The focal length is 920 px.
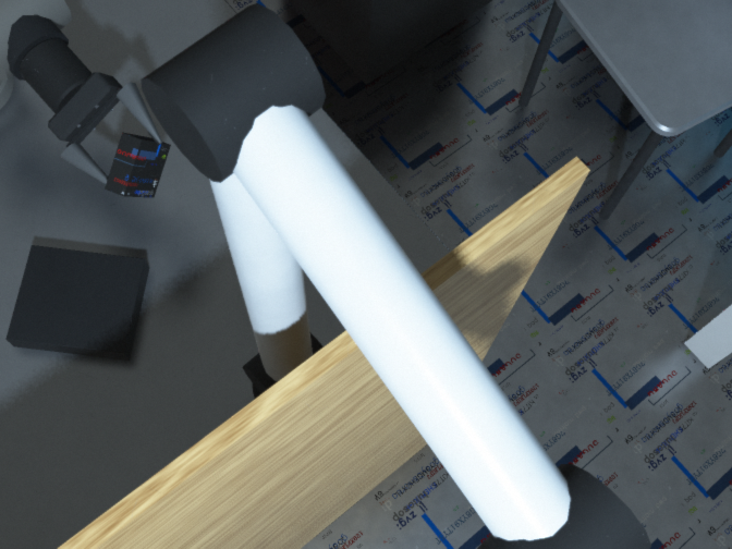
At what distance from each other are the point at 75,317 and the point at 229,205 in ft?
2.119

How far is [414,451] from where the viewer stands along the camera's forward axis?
2.034 metres

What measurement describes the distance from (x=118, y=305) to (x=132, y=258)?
0.231ft

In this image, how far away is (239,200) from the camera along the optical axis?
0.672m

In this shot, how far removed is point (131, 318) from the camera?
1252 millimetres

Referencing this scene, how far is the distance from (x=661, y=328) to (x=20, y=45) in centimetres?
164.1

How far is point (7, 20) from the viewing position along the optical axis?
3.740 feet

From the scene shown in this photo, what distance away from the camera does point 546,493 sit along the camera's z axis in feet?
1.908

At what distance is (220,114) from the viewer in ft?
1.818

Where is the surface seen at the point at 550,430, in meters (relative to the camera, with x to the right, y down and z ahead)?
(0.432, 0.365, 2.130)

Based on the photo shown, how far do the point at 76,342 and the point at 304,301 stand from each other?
45.4 centimetres

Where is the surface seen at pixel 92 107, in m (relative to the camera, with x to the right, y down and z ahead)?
(-0.340, -0.208, 1.147)

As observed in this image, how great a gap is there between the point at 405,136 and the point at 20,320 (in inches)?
53.42

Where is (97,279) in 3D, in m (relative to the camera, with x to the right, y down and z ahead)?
(-0.369, 0.007, 1.271)

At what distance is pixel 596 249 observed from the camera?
7.560 ft

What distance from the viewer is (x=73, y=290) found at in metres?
1.264

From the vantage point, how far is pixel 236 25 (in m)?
0.575
